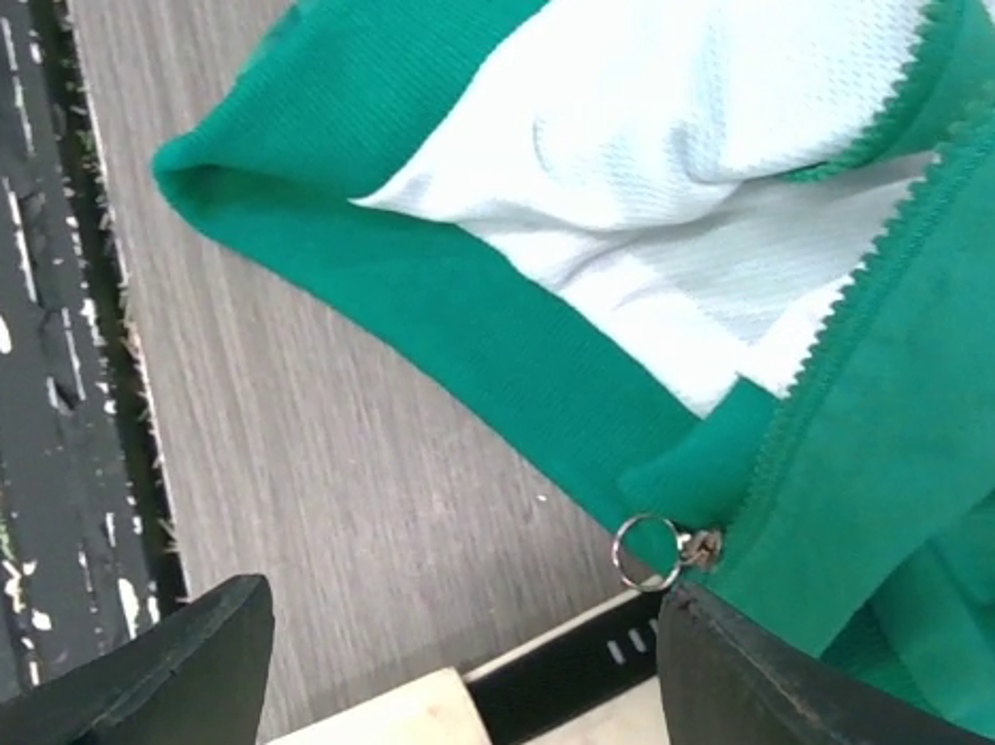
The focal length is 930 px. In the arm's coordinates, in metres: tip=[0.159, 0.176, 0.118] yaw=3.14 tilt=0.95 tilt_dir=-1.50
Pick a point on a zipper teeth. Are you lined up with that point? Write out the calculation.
Zipper teeth: at (904, 230)
Spot straight below the gripper: (504, 582)
Error right in the picture: about 0.072 m
Error up in the picture: about 0.059 m
Picture right, in the arm's axes = (cos(yaw), sin(yaw)) = (cos(3.14), sin(3.14)) = (-1.000, 0.002)
Picture up, in the arm's axes = (-sin(yaw), cos(yaw)) = (-0.002, -1.000)
Move = error right * picture right + error up * picture up = 0.072 * (-1.000, 0.002) + 0.059 * (-0.002, -1.000) = (-0.072, -0.059) m
New position = tip + move = (0.159, 0.176) + (-0.072, -0.059) = (0.087, 0.117) m
Length of the move = sqrt((-0.072)^2 + (-0.059)^2) = 0.093 m
Lined up (within 0.02 m)? 0.093 >= 0.02, so no
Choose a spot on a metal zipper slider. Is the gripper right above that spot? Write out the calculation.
Metal zipper slider: at (697, 541)
Spot straight below the gripper: (504, 582)
Error right in the picture: about 0.048 m
Error up in the picture: about 0.010 m
Picture right, in the arm's axes = (cos(yaw), sin(yaw)) = (cos(3.14), sin(3.14)) = (-1.000, 0.002)
Picture up, in the arm's axes = (-sin(yaw), cos(yaw)) = (-0.002, -1.000)
Move = error right * picture right + error up * picture up = 0.048 * (-1.000, 0.002) + 0.010 * (-0.002, -1.000) = (-0.048, -0.010) m
New position = tip + move = (0.159, 0.176) + (-0.048, -0.010) = (0.111, 0.166) m
Length of the move = sqrt((-0.048)^2 + (-0.010)^2) = 0.049 m
Lined up (within 0.02 m)? 0.049 >= 0.02, so no
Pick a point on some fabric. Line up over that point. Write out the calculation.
Fabric: at (891, 286)
Spot straight below the gripper: (504, 582)
Error right in the picture: about 0.071 m
Error up in the picture: about 0.051 m
Picture right, in the arm's axes = (cos(yaw), sin(yaw)) = (cos(3.14), sin(3.14)) = (-1.000, 0.002)
Picture up, in the arm's axes = (-sin(yaw), cos(yaw)) = (-0.002, -1.000)
Move = error right * picture right + error up * picture up = 0.071 * (-1.000, 0.002) + 0.051 * (-0.002, -1.000) = (-0.071, -0.051) m
New position = tip + move = (0.159, 0.176) + (-0.071, -0.051) = (0.088, 0.125) m
Length of the move = sqrt((-0.071)^2 + (-0.051)^2) = 0.087 m
Lined up before the move (within 0.02 m)? 0.087 >= 0.02, so no
